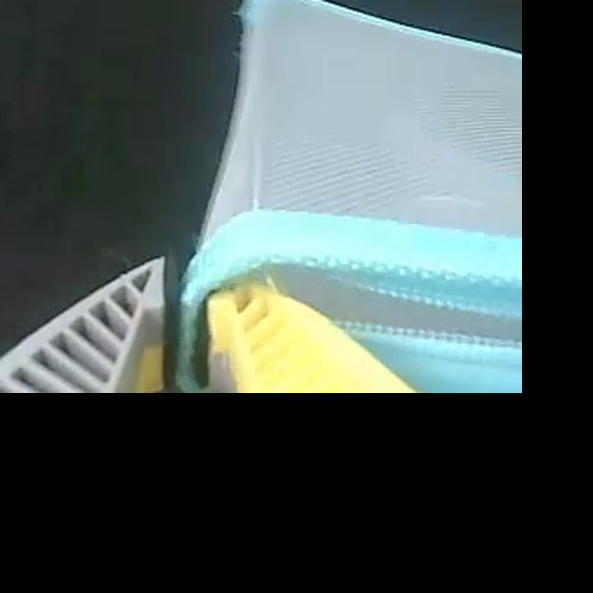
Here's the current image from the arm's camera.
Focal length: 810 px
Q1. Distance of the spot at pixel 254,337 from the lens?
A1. 11.1cm.

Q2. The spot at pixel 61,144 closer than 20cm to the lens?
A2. No.

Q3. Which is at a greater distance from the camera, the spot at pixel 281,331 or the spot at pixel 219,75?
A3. The spot at pixel 219,75.

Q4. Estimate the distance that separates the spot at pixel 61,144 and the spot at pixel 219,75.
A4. 7.0cm.

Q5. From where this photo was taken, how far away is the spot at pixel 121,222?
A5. 29.0cm.

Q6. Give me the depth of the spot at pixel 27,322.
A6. 26.7cm.

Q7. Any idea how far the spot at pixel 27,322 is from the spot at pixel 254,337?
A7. 17.5cm.

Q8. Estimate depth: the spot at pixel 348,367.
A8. 10.0cm.

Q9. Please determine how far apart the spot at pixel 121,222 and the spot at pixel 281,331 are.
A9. 18.7cm.

